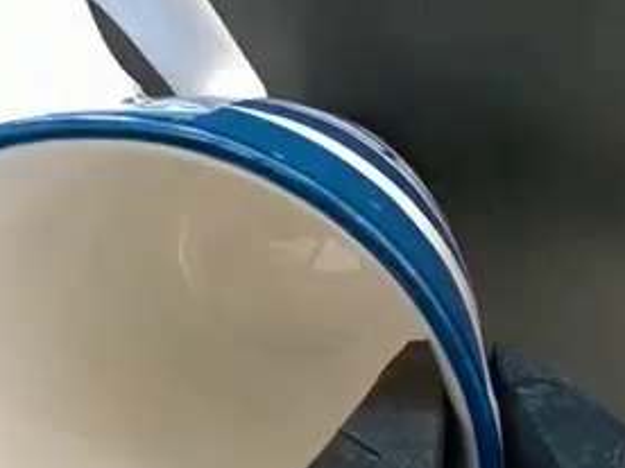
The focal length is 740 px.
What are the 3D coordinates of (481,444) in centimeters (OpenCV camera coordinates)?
(2.0, 2.5, 8.3)

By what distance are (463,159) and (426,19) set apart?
0.127 ft

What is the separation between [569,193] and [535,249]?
18 millimetres

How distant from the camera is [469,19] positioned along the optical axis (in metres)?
0.19

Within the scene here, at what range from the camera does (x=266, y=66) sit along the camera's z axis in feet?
0.69

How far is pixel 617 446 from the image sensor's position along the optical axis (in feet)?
0.22

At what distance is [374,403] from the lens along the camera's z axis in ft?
0.27

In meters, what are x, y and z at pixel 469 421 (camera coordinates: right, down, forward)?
(0.018, 0.022, 0.083)

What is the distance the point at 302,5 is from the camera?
20.5 cm

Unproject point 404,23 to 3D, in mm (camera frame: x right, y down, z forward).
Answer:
(25, -56, 198)

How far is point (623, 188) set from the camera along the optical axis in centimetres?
19.1

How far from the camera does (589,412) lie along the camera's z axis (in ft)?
0.25

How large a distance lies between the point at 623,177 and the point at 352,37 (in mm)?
83

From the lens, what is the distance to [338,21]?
0.20 m

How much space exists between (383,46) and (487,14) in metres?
0.03

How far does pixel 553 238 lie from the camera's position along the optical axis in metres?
0.20
